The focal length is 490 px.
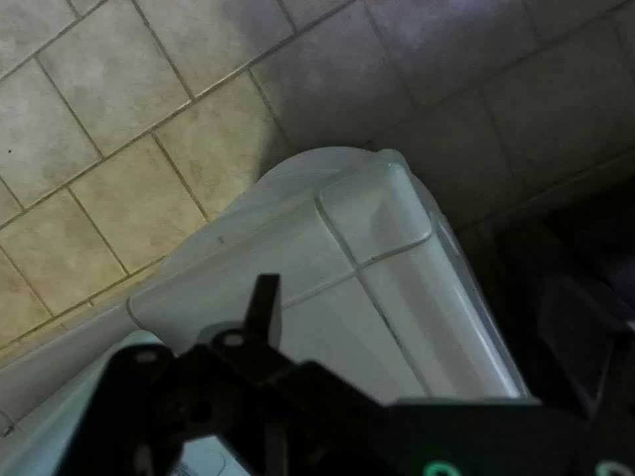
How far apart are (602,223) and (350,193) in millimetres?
799

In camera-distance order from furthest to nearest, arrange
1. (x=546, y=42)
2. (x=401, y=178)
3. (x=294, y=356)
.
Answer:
1. (x=546, y=42)
2. (x=294, y=356)
3. (x=401, y=178)

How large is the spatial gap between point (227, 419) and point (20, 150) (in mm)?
1367

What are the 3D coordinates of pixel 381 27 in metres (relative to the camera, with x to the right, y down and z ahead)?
(0.134, -0.437, 1.009)

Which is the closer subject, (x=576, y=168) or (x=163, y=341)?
(x=163, y=341)

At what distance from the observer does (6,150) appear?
1.25m

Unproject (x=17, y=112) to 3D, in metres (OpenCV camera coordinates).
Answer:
(-0.746, -0.312, 1.210)

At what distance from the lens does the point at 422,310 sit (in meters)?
0.30

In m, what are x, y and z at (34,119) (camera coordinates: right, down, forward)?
(-0.703, -0.295, 1.207)

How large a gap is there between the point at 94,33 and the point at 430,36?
74.6cm

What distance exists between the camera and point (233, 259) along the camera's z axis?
31.1 centimetres

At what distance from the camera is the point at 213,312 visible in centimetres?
32.7

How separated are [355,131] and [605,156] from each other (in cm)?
53.5

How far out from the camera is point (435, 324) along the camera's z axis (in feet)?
1.01

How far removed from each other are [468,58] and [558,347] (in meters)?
0.98

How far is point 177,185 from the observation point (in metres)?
1.20

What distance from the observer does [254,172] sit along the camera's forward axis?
3.790ft

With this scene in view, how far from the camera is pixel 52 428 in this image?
0.850ft

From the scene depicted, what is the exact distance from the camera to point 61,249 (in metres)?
1.30

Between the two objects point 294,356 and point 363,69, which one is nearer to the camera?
point 294,356

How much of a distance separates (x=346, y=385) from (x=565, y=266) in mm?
893

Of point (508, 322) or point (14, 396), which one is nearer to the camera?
point (14, 396)

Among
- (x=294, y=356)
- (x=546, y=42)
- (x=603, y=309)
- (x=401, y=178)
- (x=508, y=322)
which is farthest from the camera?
(x=508, y=322)
